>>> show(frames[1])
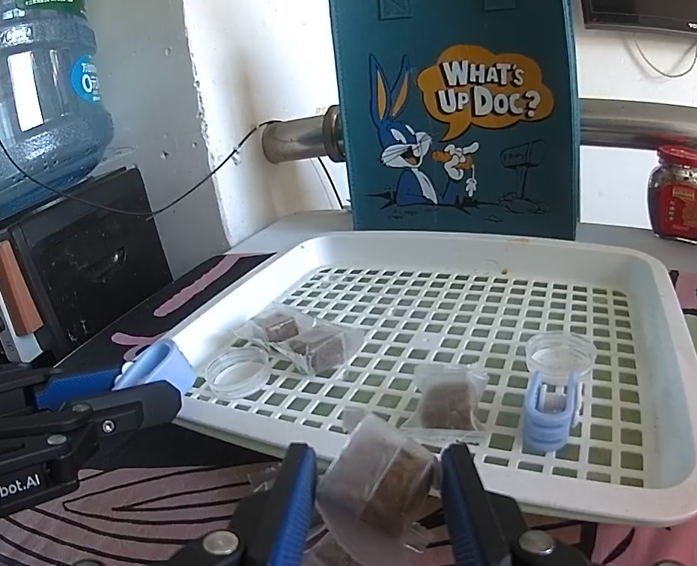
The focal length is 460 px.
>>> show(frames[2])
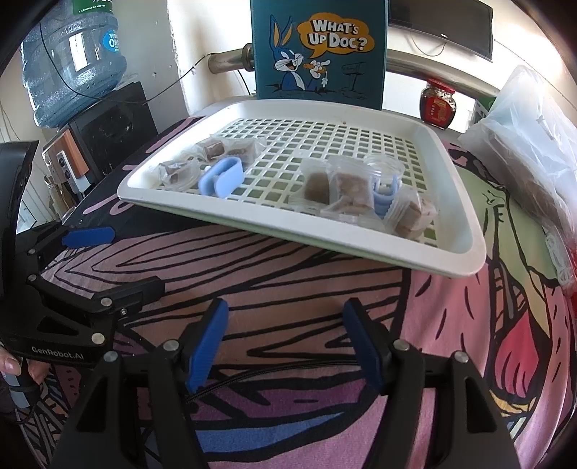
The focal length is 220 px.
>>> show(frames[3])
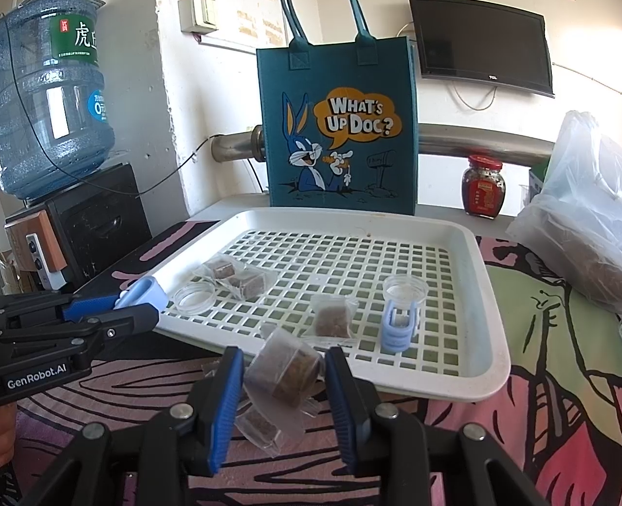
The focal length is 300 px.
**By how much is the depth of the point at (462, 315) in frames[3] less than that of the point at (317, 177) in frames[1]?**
22.0 inches

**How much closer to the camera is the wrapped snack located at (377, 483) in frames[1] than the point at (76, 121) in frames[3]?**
9.9 inches

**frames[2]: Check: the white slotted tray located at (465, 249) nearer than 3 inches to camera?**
no

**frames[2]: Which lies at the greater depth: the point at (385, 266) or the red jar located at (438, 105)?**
the red jar located at (438, 105)

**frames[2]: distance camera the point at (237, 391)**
3.8 inches

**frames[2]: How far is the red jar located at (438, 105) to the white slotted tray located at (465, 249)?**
15.2 inches

